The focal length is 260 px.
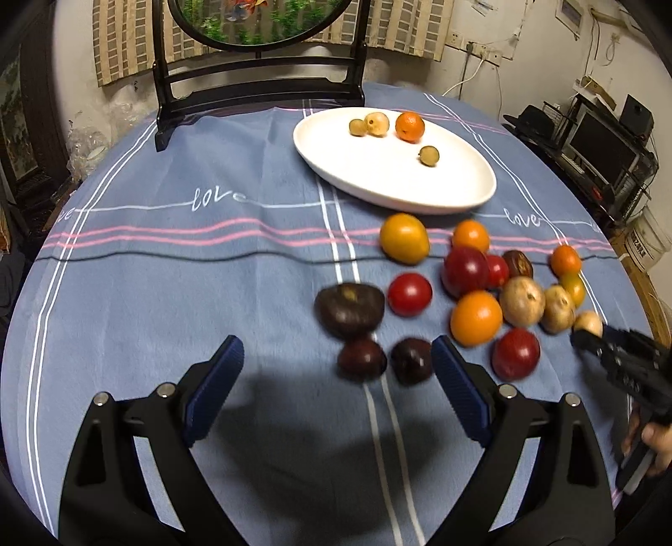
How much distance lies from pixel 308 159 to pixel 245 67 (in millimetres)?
268

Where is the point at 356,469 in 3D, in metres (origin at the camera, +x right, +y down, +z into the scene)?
(0.012, 0.115, 0.113)

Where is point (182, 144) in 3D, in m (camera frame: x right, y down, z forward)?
(-0.231, -0.183, 0.307)

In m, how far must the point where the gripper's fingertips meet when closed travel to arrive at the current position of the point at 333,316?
0.02

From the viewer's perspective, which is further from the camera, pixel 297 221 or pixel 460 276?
pixel 297 221

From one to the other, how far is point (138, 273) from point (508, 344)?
11.27 inches

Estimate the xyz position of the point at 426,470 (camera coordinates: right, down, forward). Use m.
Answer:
(0.054, 0.123, 0.111)

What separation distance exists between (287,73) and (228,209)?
38.09 inches

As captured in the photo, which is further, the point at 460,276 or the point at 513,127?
the point at 513,127

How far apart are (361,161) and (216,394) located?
288mm

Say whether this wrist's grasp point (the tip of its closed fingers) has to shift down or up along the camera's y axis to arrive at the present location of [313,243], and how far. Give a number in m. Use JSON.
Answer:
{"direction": "up", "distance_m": 0.053}

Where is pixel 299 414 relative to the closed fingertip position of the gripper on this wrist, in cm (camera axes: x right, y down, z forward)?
(-2.1, 5.1, 0.0)

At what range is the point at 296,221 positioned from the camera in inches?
8.92

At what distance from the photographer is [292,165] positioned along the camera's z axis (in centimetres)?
27.3

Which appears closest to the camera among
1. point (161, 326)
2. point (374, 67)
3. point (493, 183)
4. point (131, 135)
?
point (161, 326)

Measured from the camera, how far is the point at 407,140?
0.34m

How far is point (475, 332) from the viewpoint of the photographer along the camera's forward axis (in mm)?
150

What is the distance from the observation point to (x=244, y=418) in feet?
0.41

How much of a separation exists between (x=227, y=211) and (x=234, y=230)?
25mm

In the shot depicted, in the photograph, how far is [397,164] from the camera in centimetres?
30.1

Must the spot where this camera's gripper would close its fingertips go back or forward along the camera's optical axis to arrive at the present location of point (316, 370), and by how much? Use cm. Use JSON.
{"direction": "forward", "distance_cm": 2.0}

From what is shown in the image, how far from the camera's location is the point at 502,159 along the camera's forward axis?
0.36 meters

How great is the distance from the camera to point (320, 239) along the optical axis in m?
0.21

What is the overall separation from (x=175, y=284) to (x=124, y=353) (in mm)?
69

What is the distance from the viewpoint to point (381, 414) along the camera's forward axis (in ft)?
0.44

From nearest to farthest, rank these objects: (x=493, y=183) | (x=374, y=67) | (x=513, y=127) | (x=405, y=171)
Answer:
1. (x=493, y=183)
2. (x=405, y=171)
3. (x=374, y=67)
4. (x=513, y=127)
